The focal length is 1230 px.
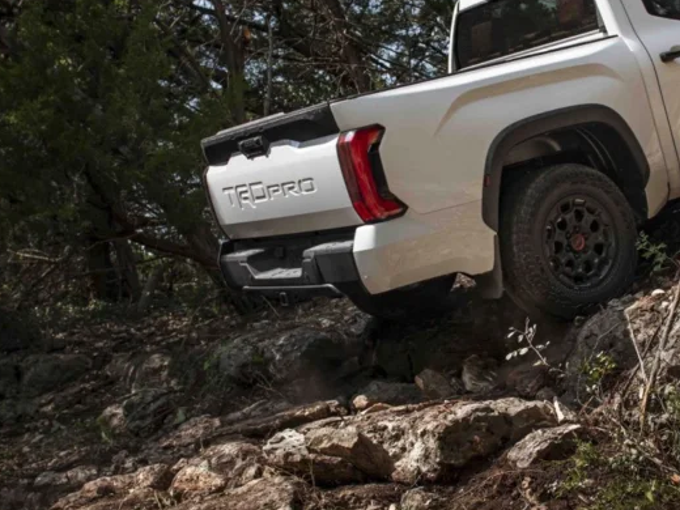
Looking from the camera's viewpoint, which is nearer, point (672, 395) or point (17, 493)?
point (672, 395)

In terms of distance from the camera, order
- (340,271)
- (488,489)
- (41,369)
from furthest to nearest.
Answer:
(41,369)
(340,271)
(488,489)

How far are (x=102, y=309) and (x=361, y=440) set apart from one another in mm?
5793

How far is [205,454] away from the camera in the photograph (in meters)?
5.75

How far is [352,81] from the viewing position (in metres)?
11.1

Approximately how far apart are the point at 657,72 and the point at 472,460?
101 inches

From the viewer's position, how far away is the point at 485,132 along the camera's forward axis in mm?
5904

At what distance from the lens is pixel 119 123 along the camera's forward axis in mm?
8304

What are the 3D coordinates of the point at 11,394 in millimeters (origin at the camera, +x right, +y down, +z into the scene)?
(-2181, 925, 8399)

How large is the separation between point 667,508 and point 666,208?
372 centimetres

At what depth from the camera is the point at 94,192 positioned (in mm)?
8733

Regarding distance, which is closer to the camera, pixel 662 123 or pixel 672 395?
pixel 672 395

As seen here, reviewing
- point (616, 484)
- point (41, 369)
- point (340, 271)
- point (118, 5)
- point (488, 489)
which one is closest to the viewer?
point (616, 484)

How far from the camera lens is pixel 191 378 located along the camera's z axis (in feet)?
25.3

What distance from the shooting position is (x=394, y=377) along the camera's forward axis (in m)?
6.86

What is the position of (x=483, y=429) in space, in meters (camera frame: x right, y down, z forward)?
(0.58, 0.71, 4.98)

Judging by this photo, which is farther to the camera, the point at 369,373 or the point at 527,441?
the point at 369,373

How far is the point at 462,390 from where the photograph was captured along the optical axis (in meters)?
6.16

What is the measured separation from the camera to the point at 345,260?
565 centimetres

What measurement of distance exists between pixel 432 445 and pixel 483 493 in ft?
1.20

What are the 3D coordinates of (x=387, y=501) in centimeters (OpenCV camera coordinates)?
(19, 99, 493)

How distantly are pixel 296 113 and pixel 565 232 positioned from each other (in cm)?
151

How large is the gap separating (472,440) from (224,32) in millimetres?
6608
